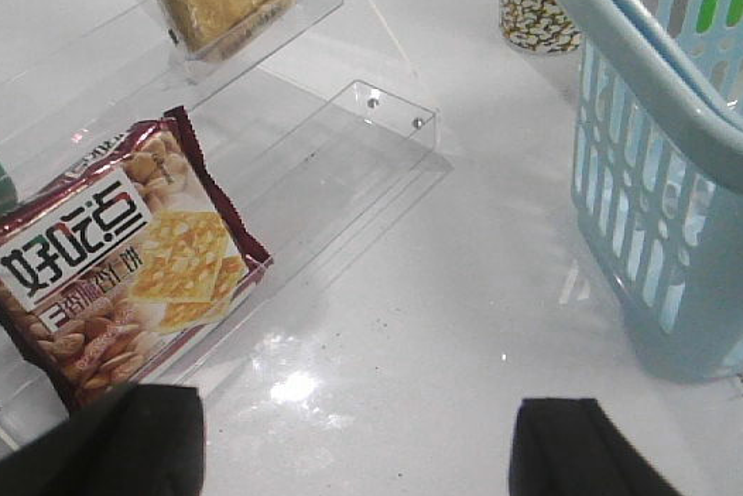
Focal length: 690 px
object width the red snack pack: 137 millimeters
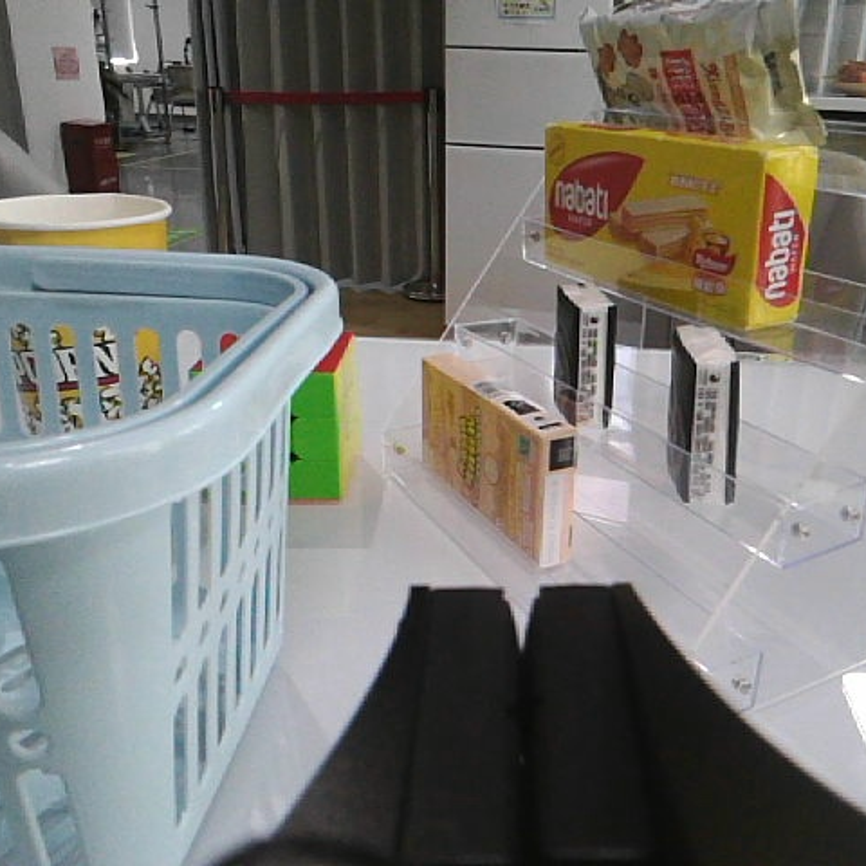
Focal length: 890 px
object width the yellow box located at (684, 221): 92 millimeters
